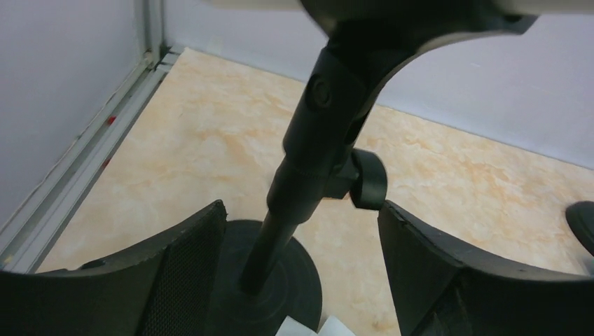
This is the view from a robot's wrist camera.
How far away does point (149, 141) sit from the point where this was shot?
Point (149, 141) has a depth from the camera of 28.5 cm.
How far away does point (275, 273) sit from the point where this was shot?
Point (275, 273) has a depth from the camera of 21.7 cm.
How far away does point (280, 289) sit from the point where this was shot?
Point (280, 289) has a depth from the camera of 21.0 cm.
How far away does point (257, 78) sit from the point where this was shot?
Point (257, 78) has a depth from the camera of 40.6 cm.
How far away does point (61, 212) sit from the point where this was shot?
Point (61, 212) has a depth from the camera of 22.5 cm.
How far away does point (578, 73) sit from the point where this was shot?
Point (578, 73) has a depth from the camera of 43.6 cm.
